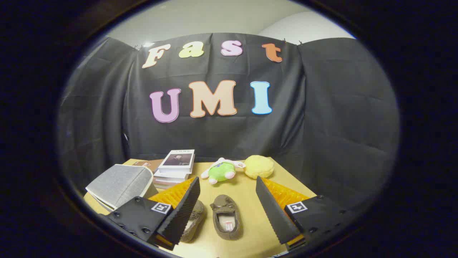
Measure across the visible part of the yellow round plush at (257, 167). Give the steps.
True size ≈ 14.8 cm
Edge pixels: (245, 167), (273, 167)
Size in pixels = 273 − 245 = 28 px
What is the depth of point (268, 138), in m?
0.944
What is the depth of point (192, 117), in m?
0.905
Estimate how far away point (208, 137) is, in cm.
94.2
